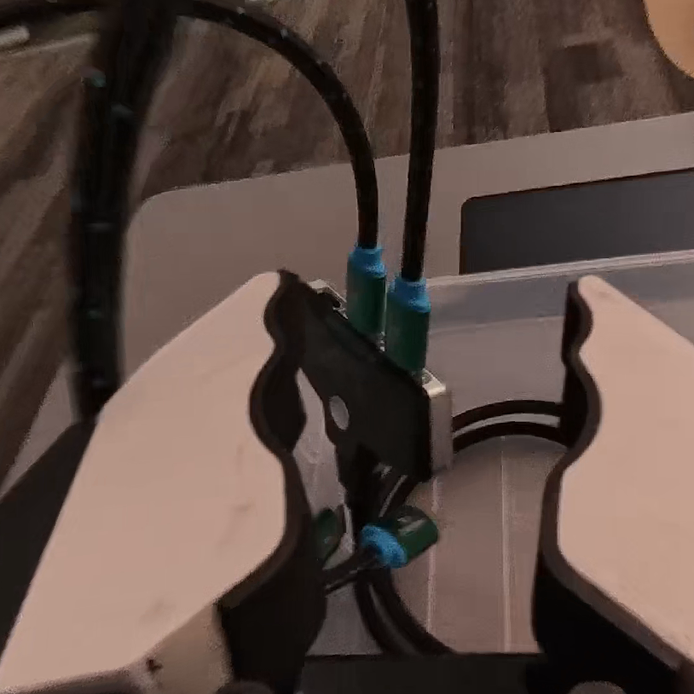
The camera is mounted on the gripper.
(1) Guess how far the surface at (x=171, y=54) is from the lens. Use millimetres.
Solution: Around 2608 mm.
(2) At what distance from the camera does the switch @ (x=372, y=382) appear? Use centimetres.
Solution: Close to 24.8 cm.
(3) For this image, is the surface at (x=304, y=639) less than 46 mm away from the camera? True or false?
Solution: False.
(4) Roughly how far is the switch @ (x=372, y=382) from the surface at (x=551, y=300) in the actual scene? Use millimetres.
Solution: Looks like 90 mm.
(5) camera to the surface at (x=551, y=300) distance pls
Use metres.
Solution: That's 0.282 m.
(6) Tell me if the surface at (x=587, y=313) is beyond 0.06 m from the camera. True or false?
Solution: True.
